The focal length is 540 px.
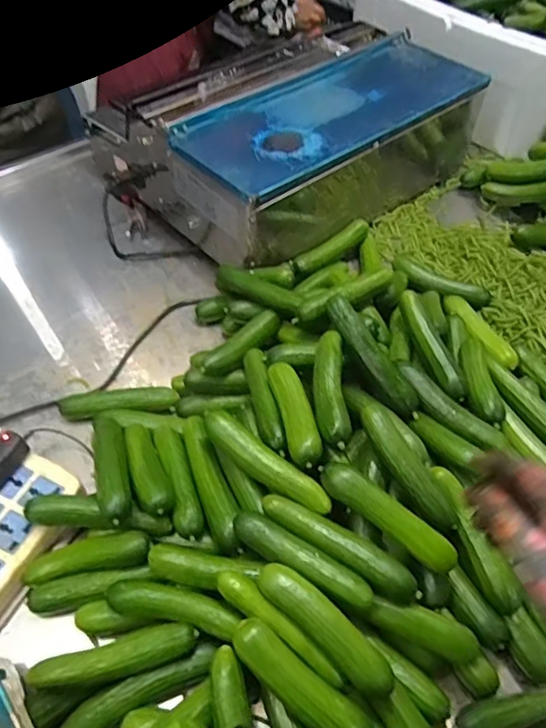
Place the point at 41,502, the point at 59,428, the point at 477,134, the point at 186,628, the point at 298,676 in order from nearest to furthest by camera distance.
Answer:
1. the point at 298,676
2. the point at 186,628
3. the point at 41,502
4. the point at 59,428
5. the point at 477,134

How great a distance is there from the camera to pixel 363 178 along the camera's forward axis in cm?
91.9

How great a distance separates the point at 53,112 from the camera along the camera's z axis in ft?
6.345

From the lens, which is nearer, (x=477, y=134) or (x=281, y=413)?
(x=281, y=413)

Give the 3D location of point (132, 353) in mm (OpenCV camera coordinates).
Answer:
(-182, -14, 697)

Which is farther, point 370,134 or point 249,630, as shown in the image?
point 370,134

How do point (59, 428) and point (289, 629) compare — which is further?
point (59, 428)

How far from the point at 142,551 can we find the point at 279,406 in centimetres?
18.5

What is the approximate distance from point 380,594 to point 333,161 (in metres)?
0.508

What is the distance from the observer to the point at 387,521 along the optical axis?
46.5 centimetres

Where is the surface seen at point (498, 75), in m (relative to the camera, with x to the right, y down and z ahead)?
(0.376, -0.481, 0.898)

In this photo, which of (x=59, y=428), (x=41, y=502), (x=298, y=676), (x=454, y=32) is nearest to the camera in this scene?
(x=298, y=676)

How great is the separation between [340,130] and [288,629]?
605 mm

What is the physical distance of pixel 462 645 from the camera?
1.440 ft

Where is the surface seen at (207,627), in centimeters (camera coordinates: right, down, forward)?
(-5.4, 21.9, 44.6)

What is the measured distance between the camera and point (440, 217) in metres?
0.876

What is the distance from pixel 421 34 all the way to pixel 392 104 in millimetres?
301

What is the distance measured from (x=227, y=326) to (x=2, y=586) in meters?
0.374

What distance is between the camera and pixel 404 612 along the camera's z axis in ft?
1.460

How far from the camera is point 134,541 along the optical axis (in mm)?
485

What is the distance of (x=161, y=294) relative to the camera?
75.4 cm

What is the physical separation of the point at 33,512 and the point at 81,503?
1.66 inches

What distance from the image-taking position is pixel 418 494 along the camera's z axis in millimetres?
484
